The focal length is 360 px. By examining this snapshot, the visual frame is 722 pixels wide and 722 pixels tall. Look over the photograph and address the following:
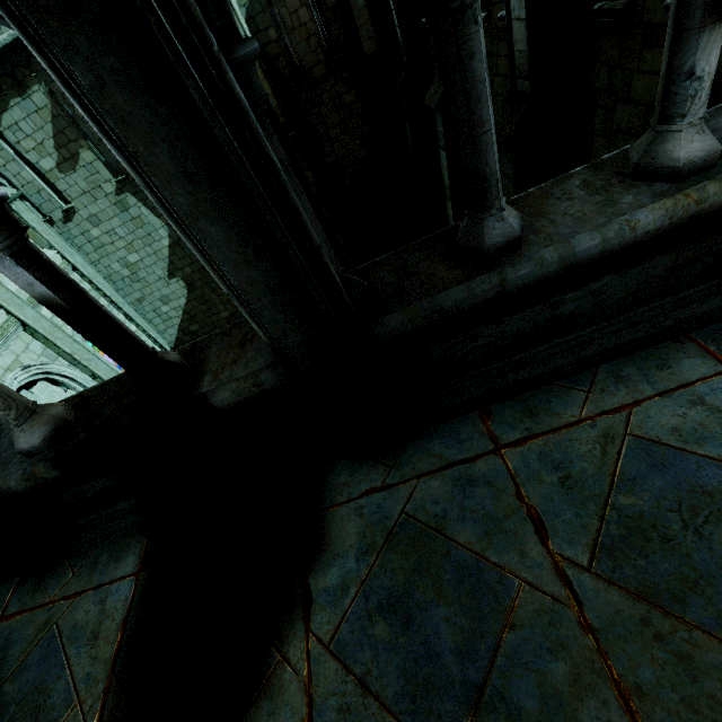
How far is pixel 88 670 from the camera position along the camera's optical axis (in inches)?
91.6

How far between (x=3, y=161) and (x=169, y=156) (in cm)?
1440

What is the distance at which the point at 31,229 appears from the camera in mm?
11266

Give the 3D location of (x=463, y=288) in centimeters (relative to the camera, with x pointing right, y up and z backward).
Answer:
(54, 38, -191)

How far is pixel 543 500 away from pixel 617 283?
1.38m

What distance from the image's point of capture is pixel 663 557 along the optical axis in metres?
1.64

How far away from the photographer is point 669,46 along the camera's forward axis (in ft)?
5.16

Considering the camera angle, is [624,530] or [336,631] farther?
[336,631]

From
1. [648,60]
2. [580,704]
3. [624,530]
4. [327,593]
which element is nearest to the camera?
[580,704]

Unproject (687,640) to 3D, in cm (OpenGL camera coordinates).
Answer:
(131, -112, -145)

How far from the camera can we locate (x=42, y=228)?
37.6ft

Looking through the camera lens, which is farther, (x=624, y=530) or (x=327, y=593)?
(x=327, y=593)

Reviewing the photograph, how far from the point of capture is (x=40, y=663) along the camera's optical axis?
2.49 meters

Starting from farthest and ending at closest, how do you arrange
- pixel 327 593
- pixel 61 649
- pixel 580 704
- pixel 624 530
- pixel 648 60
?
1. pixel 648 60
2. pixel 61 649
3. pixel 327 593
4. pixel 624 530
5. pixel 580 704

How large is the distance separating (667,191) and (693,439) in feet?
4.21

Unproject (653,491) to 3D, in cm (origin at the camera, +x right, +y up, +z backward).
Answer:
(147, -66, -182)

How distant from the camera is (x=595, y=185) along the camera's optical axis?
6.75 ft

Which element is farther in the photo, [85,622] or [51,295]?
[85,622]

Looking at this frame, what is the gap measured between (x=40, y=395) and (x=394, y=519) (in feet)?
39.9

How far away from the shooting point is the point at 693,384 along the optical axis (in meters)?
2.08

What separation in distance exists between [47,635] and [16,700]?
0.34 metres

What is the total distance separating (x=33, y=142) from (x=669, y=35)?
14.6m

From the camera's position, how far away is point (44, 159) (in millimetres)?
10617
